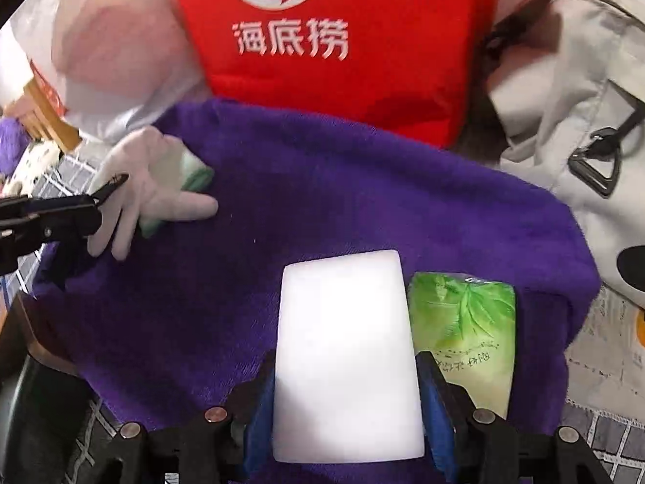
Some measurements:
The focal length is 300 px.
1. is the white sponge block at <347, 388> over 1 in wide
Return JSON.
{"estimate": true}
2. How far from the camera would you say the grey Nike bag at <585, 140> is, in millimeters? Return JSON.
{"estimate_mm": 115}
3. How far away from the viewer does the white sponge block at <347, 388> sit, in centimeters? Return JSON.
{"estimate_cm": 9.4}
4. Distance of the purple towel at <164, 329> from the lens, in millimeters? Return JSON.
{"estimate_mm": 152}
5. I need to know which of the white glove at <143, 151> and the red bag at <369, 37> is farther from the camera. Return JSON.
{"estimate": "white glove"}
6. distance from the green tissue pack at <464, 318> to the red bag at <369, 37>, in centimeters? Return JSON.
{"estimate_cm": 15.7}
